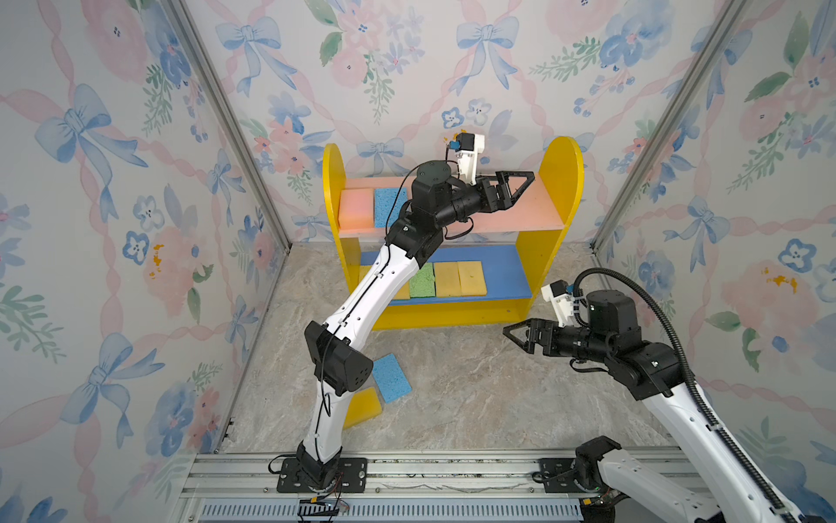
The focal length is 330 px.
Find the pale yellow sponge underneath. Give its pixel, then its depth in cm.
(448, 282), 91.7 cm
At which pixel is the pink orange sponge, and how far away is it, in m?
(358, 205), 0.705 m
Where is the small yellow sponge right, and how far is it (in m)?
(472, 280), 0.922 m
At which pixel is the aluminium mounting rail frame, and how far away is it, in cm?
(404, 484), 74.6 cm
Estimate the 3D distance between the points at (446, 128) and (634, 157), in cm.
58.5
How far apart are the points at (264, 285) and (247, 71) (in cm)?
64.2
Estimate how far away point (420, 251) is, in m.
0.551
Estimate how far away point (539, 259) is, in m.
0.801
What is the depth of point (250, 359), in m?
0.993
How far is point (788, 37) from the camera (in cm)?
61.7
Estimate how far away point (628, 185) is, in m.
1.040
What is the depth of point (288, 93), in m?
0.858
